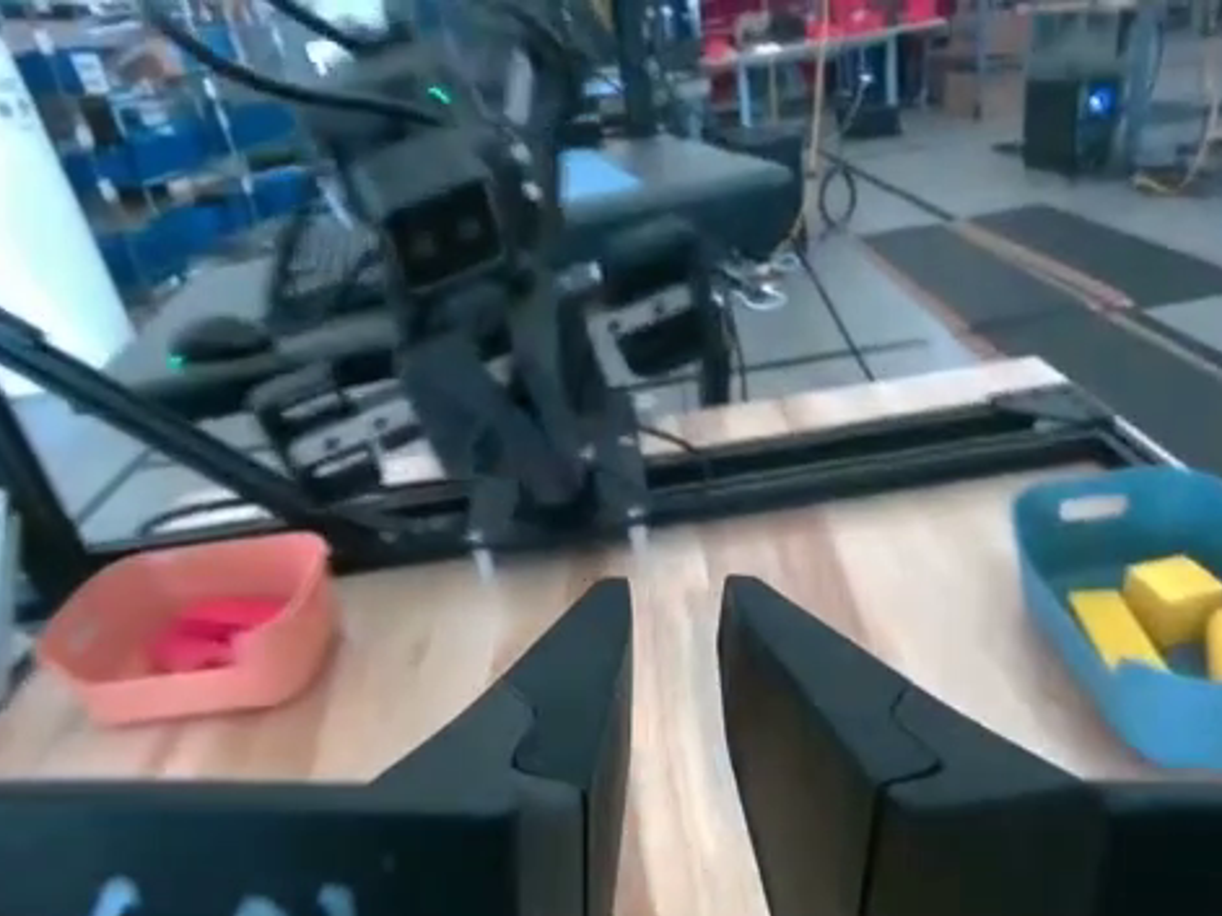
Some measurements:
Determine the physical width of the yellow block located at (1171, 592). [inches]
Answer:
1.4 in
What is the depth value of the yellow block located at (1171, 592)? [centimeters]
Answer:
39.2 cm
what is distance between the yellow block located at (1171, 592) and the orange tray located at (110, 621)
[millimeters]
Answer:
579 mm
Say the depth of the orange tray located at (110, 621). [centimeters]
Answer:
50.7 cm
